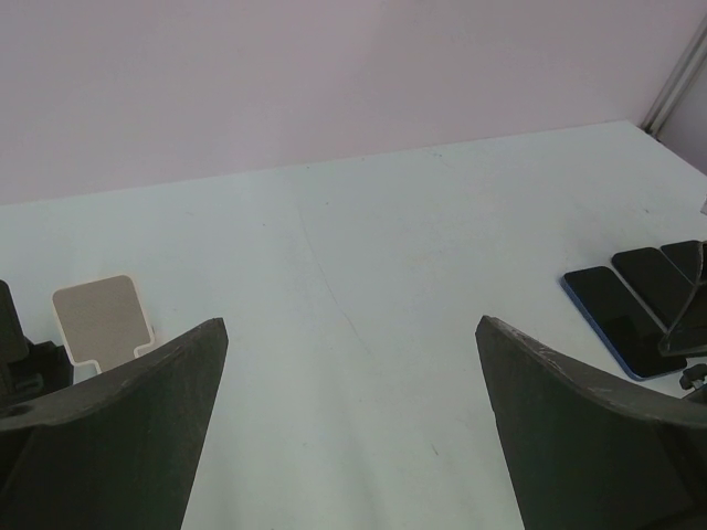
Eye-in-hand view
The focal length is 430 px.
Can you estimate how long the phone at <624, 326> is? about 146mm
the depth at the phone at <624, 326>? about 488mm
